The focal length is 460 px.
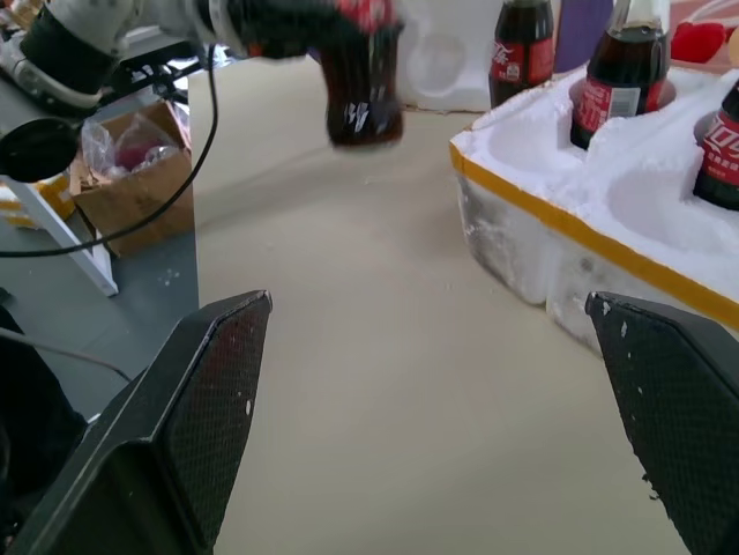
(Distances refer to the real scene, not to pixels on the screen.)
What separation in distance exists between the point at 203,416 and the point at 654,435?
2.90 inches

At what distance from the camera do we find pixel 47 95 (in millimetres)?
334

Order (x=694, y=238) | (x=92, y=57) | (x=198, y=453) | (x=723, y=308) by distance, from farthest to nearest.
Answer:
(x=92, y=57), (x=694, y=238), (x=723, y=308), (x=198, y=453)

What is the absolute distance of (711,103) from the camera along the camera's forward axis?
0.269 metres

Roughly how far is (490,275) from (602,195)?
0.406ft

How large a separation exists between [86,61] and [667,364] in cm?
40.4

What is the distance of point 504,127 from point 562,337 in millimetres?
149

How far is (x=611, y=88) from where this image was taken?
0.961 ft

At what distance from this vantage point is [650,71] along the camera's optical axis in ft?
0.924

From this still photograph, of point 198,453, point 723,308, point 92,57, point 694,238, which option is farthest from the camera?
point 92,57

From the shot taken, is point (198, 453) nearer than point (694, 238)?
Yes

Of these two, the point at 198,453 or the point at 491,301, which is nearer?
the point at 198,453

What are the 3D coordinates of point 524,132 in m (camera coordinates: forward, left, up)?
(0.322, -0.113, 0.102)

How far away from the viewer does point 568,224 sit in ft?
0.788

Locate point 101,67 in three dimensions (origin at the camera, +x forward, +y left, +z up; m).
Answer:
(0.341, 0.202, 0.159)

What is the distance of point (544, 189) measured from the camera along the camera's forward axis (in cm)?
25.2

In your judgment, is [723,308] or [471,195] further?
[471,195]

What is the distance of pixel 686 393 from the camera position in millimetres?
68

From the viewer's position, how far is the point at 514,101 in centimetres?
33.0

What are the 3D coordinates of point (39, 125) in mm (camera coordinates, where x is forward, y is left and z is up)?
(339, 247, 114)

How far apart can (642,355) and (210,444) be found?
7.5cm

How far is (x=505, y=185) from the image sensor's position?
0.269 m

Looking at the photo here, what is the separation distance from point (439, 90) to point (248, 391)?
493mm
